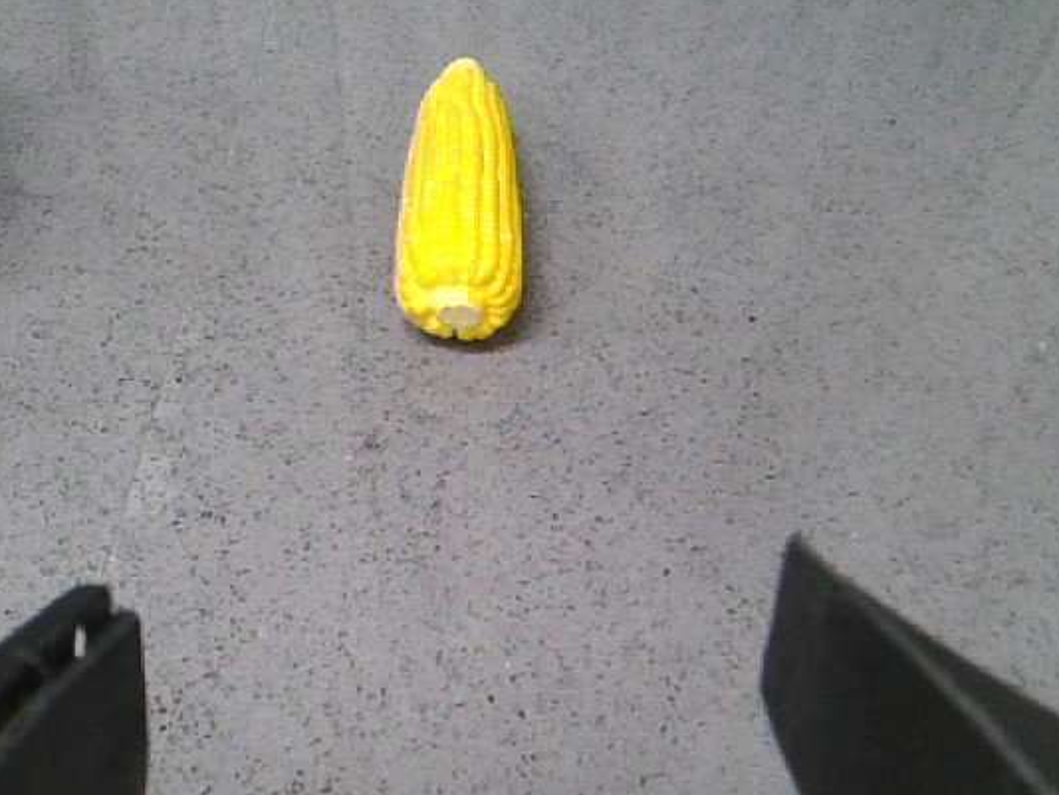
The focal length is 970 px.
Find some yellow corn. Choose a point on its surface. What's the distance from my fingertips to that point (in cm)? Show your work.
Where the fingertips would meet: pixel (455, 647), depth ≈ 11.7 cm
Yellow corn: pixel (461, 242), depth ≈ 37.6 cm
Forward = object depth - fingertip depth = 37.6 - 11.7 = 25.9 cm
Right of the fingertips ≈ 0.9 cm
Down from the fingertips ≈ -8.5 cm
Distance = sqrt(forward^2 + right^2 + down^2) = sqrt(25.9^2 + 0.9^2 + (-8.5)^2) = 27.3 cm
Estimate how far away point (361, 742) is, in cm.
28.9
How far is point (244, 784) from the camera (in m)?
0.281
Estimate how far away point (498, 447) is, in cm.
36.3
